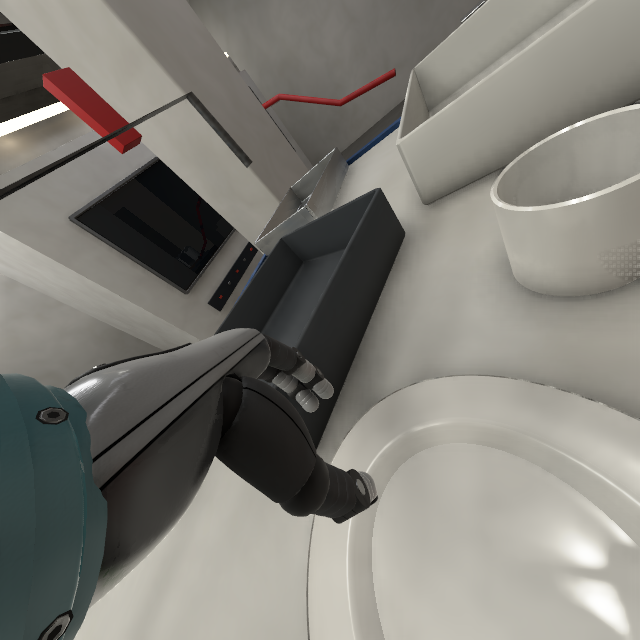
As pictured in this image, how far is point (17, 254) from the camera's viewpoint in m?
2.183

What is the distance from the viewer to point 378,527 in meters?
0.172

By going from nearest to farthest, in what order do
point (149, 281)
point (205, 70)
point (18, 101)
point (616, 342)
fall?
point (616, 342)
point (205, 70)
point (149, 281)
point (18, 101)

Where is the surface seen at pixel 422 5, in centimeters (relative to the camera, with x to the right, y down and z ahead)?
(162.4, -498.4, 357.9)

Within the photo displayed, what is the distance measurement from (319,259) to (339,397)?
13.48 inches

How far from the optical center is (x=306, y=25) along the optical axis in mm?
4049

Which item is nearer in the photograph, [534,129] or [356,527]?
[356,527]

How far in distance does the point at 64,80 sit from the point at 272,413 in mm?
1734

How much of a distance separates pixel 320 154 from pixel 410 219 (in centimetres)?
662.4

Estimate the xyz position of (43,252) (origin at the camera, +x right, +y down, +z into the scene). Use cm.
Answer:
(-249.4, -60.9, 203.7)

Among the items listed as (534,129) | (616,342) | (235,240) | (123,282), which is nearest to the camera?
(616,342)

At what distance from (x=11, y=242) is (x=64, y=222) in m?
0.411

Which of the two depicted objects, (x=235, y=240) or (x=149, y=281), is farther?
(x=235, y=240)

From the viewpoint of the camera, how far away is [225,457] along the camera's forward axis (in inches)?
2.95

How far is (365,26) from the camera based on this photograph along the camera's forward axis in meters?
3.889

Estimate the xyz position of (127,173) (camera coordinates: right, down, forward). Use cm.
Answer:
(-224.0, -170.5, 262.8)

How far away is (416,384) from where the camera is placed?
0.203m

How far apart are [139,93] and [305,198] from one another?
144.8 centimetres

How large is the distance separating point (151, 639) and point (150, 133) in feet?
7.776

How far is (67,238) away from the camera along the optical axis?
2.166m

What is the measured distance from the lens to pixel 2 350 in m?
3.202

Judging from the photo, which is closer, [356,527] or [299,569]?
[356,527]

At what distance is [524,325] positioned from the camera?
0.191m
